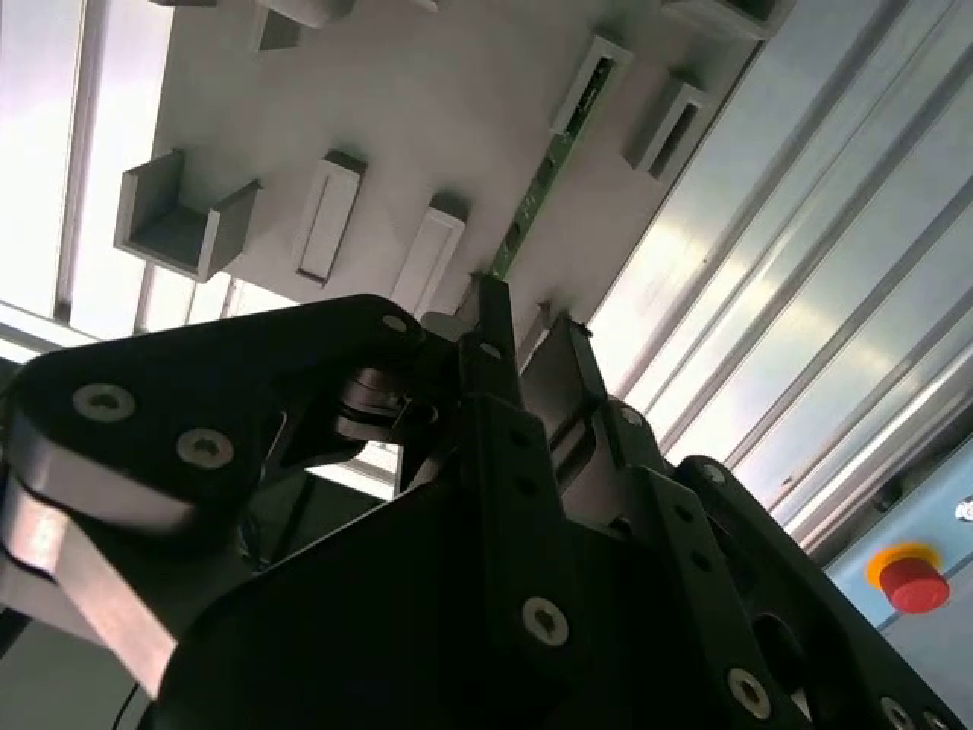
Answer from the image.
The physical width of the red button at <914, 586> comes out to 2.7 centimetres.
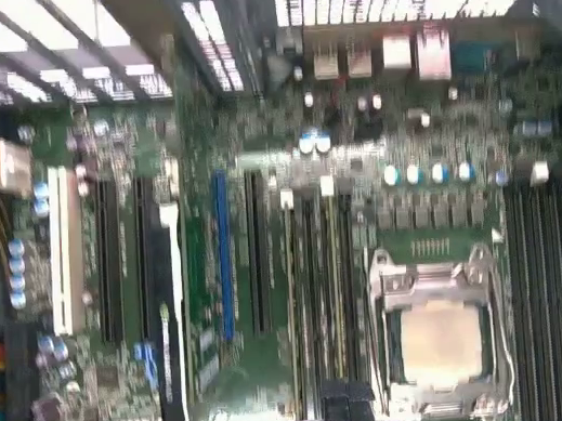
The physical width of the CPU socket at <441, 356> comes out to 7.7 centimetres.
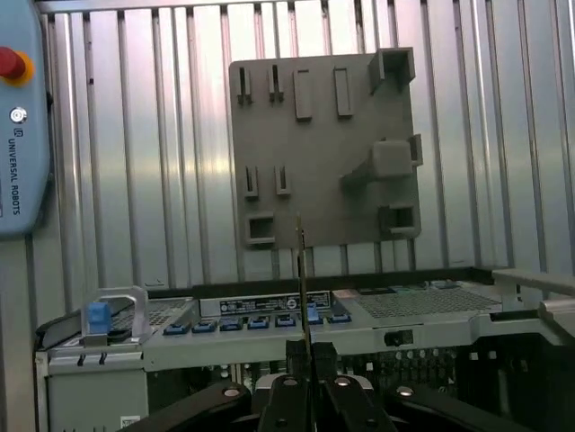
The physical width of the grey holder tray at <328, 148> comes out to 20.0 centimetres.
